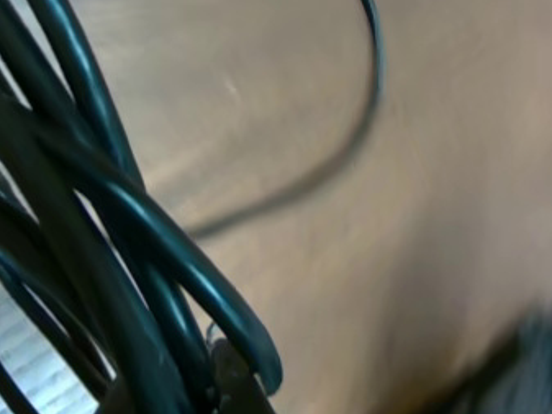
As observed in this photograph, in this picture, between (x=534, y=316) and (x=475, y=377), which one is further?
(x=534, y=316)

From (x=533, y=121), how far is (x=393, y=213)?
166 millimetres

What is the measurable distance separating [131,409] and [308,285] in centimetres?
22.9

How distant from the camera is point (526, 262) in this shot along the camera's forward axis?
1.409ft

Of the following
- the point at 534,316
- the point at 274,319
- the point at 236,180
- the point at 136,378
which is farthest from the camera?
the point at 534,316

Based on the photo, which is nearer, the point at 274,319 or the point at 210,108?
the point at 210,108

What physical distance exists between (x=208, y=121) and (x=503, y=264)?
266 millimetres

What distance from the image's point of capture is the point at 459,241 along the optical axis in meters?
0.373

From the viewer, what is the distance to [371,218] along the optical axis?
317 mm

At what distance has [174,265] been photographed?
0.226ft

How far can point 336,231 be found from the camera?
0.300 m

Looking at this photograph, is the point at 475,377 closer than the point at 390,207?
No

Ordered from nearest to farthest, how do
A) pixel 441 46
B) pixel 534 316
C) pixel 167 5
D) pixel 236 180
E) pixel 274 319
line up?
pixel 167 5
pixel 236 180
pixel 274 319
pixel 441 46
pixel 534 316

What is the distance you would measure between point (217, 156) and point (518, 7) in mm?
279

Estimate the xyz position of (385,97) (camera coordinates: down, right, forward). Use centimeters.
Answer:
(-6.4, 6.2, 31.8)

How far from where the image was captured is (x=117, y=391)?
0.069m

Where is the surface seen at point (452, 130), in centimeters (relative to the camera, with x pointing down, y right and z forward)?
(-5.0, 11.3, 36.1)

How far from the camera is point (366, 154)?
31.1cm

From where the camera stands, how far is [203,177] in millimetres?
243

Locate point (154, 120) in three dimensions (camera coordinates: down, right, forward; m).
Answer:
(-0.038, -0.053, 0.225)

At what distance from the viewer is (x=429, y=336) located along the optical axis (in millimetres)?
361

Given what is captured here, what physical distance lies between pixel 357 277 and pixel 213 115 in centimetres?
13.0
